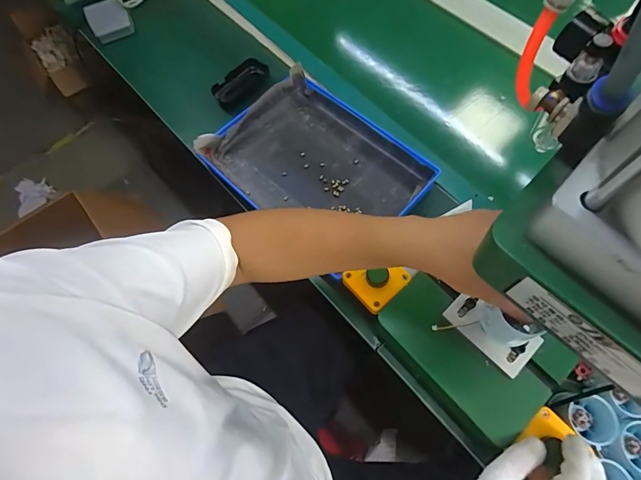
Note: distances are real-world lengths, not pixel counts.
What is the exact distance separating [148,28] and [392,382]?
1.098 metres

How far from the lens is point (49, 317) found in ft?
0.796

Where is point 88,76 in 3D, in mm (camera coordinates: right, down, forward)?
(-920, -656, 1549)

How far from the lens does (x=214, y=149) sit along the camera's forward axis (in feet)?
2.102

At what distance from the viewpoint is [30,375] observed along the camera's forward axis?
0.723ft

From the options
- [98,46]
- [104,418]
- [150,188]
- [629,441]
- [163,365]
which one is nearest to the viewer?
[104,418]

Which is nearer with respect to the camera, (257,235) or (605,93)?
(605,93)

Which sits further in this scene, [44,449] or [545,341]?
[545,341]

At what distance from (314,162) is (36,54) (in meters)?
1.670

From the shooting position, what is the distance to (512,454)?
15.01 inches

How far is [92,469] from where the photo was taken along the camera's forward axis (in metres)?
0.222

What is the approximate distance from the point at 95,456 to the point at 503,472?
1.161ft

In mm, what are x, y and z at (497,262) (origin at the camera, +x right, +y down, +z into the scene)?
(100, 12, 211)

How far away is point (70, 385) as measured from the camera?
233mm

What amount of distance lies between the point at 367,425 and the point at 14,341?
109.7 centimetres

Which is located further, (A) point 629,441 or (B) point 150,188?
(B) point 150,188

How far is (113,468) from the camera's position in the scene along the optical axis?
0.231m

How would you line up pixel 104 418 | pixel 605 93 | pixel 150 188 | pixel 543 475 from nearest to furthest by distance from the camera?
pixel 605 93
pixel 104 418
pixel 543 475
pixel 150 188

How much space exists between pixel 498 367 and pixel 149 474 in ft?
1.166

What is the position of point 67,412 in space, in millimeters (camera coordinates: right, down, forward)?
(-141, 96, 226)

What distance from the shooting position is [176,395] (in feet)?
1.066

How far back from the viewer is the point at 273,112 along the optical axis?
669 mm

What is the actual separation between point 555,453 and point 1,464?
0.449 meters
